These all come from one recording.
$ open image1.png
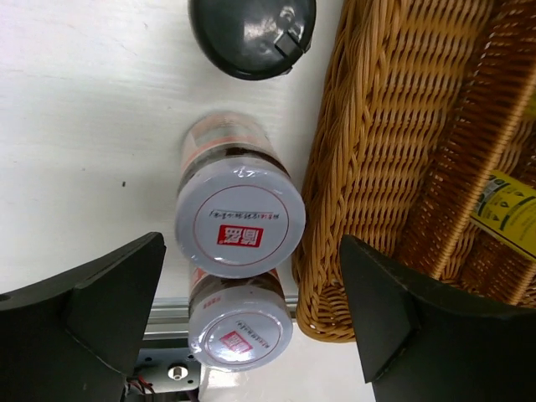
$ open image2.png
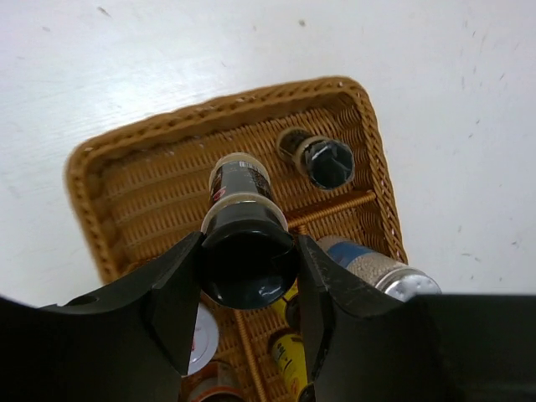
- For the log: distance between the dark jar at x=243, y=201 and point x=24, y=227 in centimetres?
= 28.1
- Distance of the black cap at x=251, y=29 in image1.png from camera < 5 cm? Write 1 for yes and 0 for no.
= 0
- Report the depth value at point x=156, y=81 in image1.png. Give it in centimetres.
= 20.1
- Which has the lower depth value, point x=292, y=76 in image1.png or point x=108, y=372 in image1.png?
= point x=108, y=372 in image1.png
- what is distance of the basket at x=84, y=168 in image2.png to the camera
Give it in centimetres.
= 27.3
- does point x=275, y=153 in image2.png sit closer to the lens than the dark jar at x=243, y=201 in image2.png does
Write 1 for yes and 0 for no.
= 0
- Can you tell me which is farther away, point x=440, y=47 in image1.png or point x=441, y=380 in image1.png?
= point x=440, y=47 in image1.png
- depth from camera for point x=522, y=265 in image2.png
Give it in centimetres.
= 47.7
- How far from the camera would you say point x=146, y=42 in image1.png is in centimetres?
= 19.0
